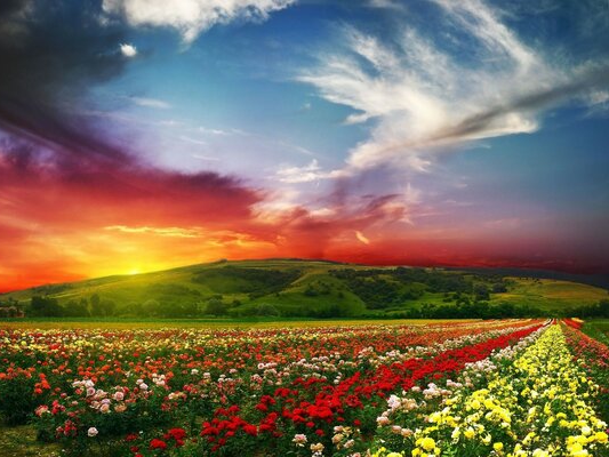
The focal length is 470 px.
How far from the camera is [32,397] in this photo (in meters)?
12.1

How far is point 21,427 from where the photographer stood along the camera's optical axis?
36.9 ft

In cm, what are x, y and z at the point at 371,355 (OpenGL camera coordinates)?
(257, -485, -1793)

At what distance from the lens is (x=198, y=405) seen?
12049 mm

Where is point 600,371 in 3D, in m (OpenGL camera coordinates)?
(8.71, -4.22, -13.73)

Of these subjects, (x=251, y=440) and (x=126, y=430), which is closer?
(x=251, y=440)

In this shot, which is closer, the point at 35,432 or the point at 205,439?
the point at 205,439

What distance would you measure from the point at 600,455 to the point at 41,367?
15.1 metres

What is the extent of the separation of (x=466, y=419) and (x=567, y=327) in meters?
48.5

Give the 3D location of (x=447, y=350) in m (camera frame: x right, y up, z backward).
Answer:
(5.90, -5.03, -19.39)

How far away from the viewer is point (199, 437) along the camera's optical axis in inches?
381

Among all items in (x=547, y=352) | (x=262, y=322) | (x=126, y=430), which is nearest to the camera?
(x=126, y=430)

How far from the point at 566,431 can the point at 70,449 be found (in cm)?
905

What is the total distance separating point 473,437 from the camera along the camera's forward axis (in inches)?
223

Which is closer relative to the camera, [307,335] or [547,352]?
[547,352]

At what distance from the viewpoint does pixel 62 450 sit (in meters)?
9.67

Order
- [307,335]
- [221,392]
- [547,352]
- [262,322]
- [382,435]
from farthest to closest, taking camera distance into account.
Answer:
[262,322]
[307,335]
[547,352]
[221,392]
[382,435]

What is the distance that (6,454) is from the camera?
964 cm

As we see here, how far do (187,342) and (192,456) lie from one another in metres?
15.1

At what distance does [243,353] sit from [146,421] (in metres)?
8.20

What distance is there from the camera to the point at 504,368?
44.8 feet

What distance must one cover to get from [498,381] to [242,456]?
215 inches

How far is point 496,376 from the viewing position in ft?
41.0
